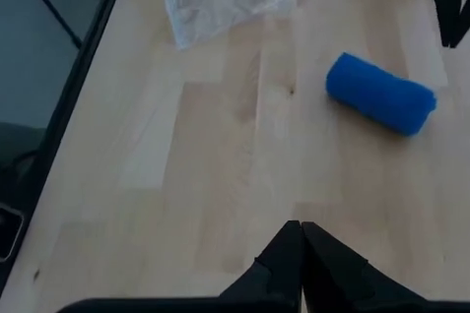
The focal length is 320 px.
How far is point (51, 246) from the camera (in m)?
0.286
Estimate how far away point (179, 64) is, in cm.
38.2
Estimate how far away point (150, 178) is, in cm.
31.6
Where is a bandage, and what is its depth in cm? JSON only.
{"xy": [382, 93], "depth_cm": 31.3}
